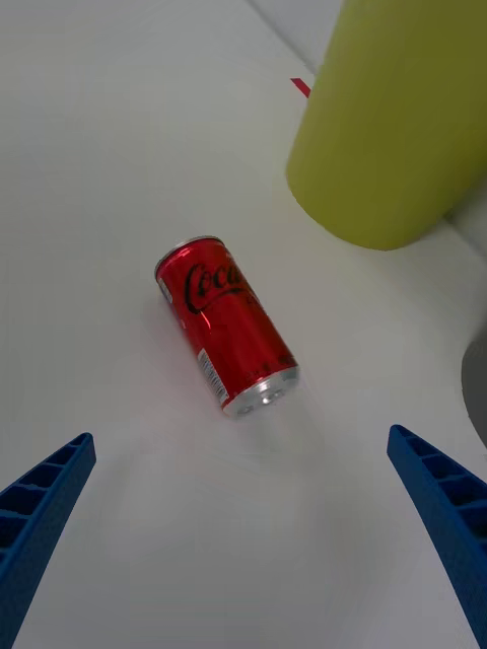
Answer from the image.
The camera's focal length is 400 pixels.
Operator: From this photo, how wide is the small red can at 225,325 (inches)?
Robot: 2 inches
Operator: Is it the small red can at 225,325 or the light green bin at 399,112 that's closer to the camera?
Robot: the small red can
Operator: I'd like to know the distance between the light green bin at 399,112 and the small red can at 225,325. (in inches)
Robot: 8 inches
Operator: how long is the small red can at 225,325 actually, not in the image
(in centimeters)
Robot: 11 centimeters
